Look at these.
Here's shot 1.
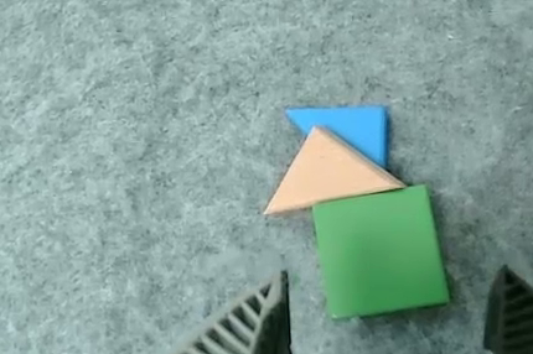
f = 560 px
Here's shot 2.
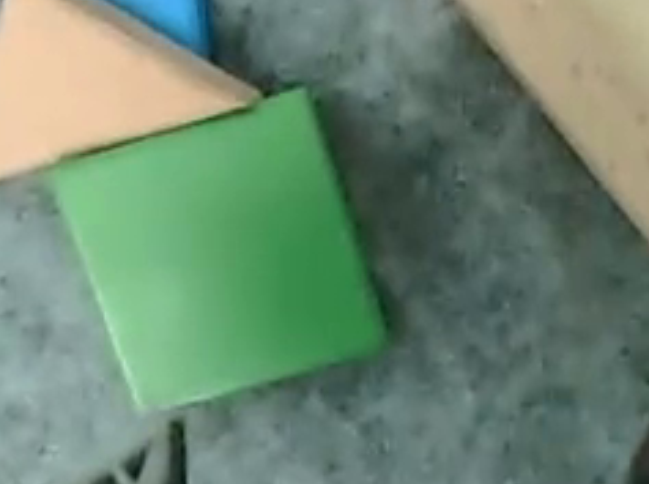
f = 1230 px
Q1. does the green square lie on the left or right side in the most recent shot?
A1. left

